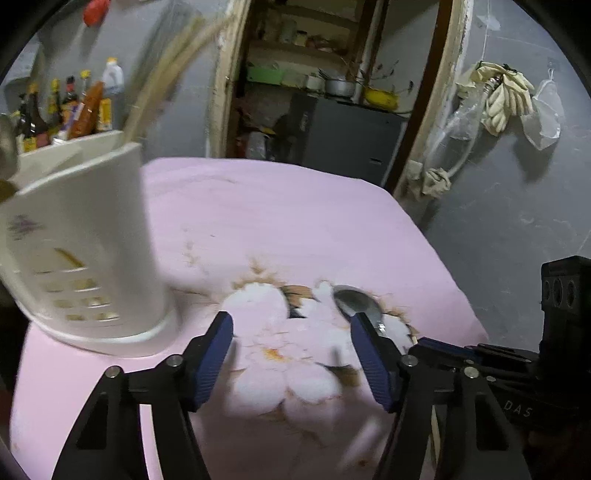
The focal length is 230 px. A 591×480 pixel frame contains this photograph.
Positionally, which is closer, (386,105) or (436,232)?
(436,232)

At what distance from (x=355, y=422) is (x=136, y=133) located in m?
0.190

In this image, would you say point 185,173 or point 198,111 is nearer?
point 185,173

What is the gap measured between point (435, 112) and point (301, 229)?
760mm

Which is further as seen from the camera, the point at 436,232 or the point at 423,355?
the point at 436,232

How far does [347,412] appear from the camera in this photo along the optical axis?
118 millimetres

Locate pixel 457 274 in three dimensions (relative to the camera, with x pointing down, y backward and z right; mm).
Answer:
(60, -646, 581)

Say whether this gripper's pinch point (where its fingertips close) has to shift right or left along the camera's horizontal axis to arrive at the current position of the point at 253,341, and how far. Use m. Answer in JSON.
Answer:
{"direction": "left", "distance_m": 0.026}

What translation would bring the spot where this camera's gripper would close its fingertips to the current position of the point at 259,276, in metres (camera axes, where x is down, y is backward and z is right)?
(-0.018, -0.060, -0.027)

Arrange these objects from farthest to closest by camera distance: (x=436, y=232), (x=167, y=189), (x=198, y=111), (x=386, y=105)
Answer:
(x=386, y=105) > (x=436, y=232) > (x=198, y=111) > (x=167, y=189)

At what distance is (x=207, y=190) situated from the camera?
10.23 inches

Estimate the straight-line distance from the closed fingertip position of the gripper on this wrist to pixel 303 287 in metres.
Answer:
0.064

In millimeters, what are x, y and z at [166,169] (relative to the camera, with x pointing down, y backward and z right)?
(-137, -297, -196)

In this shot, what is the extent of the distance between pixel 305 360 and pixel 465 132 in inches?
30.11

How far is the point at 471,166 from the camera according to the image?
0.557m

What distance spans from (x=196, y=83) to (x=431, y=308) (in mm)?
722

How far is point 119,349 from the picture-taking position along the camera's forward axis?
109mm

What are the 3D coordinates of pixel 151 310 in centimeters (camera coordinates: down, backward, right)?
(3.1, -11.4, -8.3)

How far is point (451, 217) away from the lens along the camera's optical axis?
0.678 meters

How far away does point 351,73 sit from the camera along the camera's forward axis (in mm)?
1318

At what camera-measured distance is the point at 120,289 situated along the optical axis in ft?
0.288

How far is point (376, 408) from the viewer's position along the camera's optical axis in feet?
0.396

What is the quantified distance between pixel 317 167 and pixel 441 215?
0.618m

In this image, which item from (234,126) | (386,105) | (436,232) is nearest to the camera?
(436,232)

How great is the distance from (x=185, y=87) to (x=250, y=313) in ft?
2.128

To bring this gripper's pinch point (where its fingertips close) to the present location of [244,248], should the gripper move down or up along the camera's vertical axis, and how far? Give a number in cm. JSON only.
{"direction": "up", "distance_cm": 4.3}

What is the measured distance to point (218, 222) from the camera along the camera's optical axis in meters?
0.228
